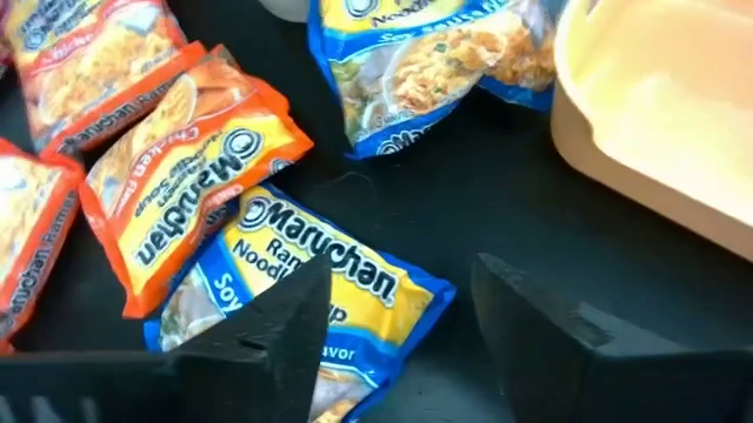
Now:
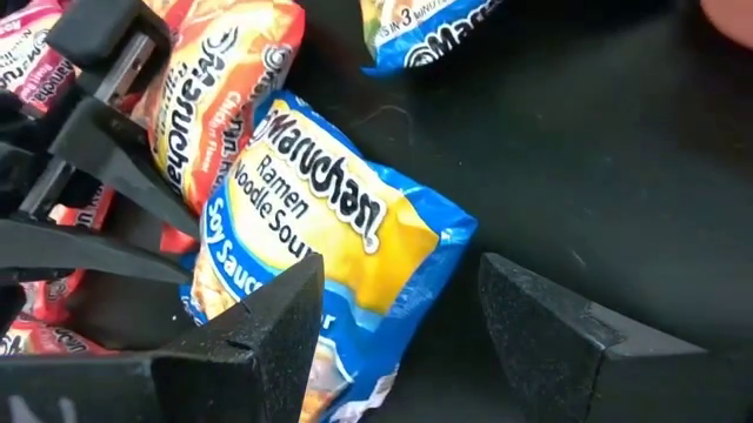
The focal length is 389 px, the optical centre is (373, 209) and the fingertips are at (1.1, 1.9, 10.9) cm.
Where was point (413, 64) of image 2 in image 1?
[382, 153]
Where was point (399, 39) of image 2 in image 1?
[373, 136]
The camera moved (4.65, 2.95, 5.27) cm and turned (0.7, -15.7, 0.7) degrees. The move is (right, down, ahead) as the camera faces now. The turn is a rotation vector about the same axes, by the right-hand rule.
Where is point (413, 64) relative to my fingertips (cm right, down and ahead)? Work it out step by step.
In image 1: (382, 153)
Lens distortion: small
With the camera's turn undone = (382, 153) rotated by (-0.7, 15.7, -0.7) degrees = (491, 155)
Parallax in y = 155 - 64 = 91 px
Pixels from centre = 155 - 209 = -54 px
Depth = (focal length * move down - pixels from centre * move ahead) / parallax = (389 * 2.95 - (-54) * 5.27) / 91 = (1147.55 - (-284.58)) / 91 = 1432.13 / 91 = 15.7 cm
Right of the camera = (x - centre x) * depth / focal length = (413 - 373) * 15.7 / 389 = 1.6 cm
Down from the camera = (y - centre y) * depth / focal length = (64 - 209) * 15.7 / 389 = -5.9 cm
Offset = (right, down, depth) - fingertips = (1.6, -5.9, 15.7) - (1.1, 1.9, 10.9) = (0.5, -7.8, 4.8) cm
Between the fingers? no
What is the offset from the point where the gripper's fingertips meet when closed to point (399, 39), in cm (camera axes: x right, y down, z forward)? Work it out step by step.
In image 1: (373, 136)
Lens distortion: small
With the camera's turn undone = (373, 136) rotated by (-0.7, 15.7, -0.7) degrees = (481, 138)
Parallax in y = 138 - 39 = 99 px
Pixels from centre = 138 - 209 = -71 px
Depth = (focal length * move down - pixels from centre * move ahead) / parallax = (389 * 2.95 - (-71) * 5.27) / 99 = (1147.55 - (-374.17)) / 99 = 1521.72 / 99 = 15.4 cm
Right of the camera = (x - centre x) * depth / focal length = (399 - 373) * 15.4 / 389 = 1.0 cm
Down from the camera = (y - centre y) * depth / focal length = (39 - 209) * 15.4 / 389 = -6.7 cm
Offset = (right, down, depth) - fingertips = (1.0, -6.7, 15.4) - (1.1, 1.9, 10.9) = (-0.1, -8.6, 4.5) cm
Between the fingers? no
